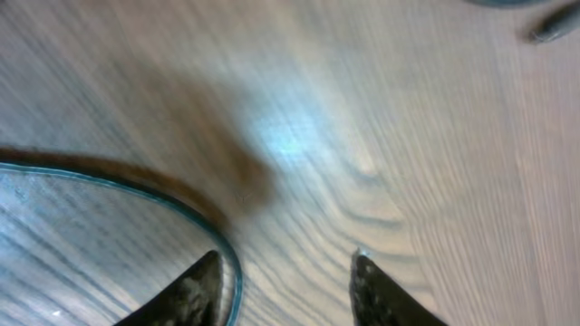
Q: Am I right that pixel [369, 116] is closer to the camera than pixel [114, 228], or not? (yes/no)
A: No.
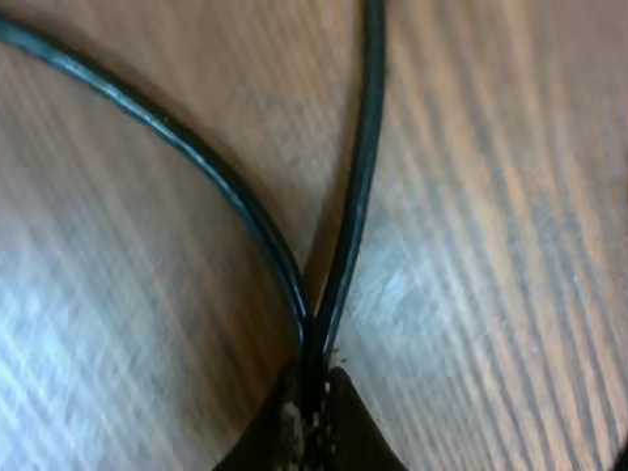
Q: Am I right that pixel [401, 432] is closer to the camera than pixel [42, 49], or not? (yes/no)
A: No.
